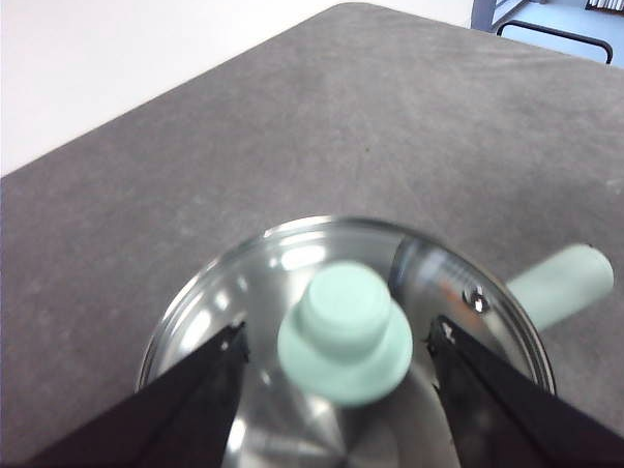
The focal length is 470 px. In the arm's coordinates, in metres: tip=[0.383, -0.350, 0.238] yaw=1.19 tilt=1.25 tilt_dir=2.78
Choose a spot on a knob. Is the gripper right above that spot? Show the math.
Knob: at (345, 330)
Going straight down, the gripper lands at: (347, 398)
Error right in the image ≈ 0.000 m
Error up in the image ≈ 0.011 m
Image right, in the arm's axes = (cos(yaw), sin(yaw)) = (cos(1.19), sin(1.19)) = (0.372, 0.928)
Image up, in the arm's axes = (-sin(yaw), cos(yaw)) = (-0.928, 0.372)
Move = error right · image right + error up · image up = 0.000 · (0.372, 0.928) + 0.011 · (-0.928, 0.372) = (-0.010, 0.004) m
Goal = tip + move = (0.383, -0.350) + (-0.010, 0.004) = (0.373, -0.346) m
Length of the move = √((-0.010)² + 0.004²) = 0.011 m
Lined up (within 0.02 m)? 0.011 < 0.02, so yes
